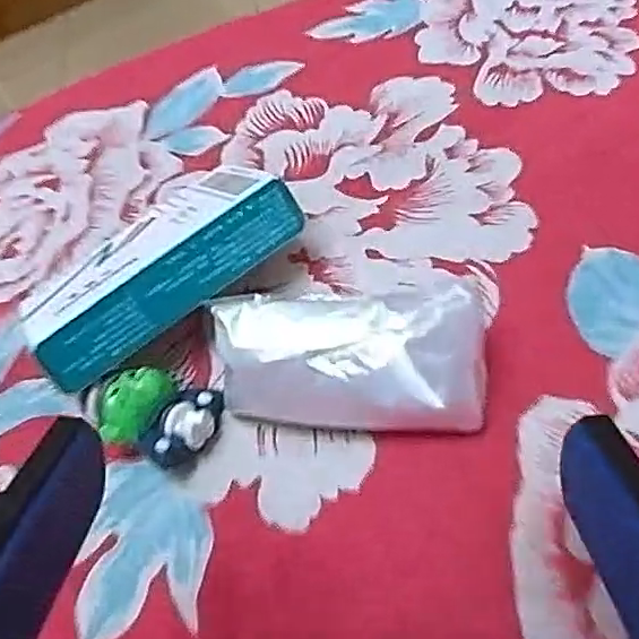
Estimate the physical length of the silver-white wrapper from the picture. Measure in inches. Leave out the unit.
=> 2.6
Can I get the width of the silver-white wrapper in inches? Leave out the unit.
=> 1.4
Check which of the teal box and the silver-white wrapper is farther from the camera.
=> teal box
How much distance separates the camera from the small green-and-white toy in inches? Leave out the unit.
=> 7.2
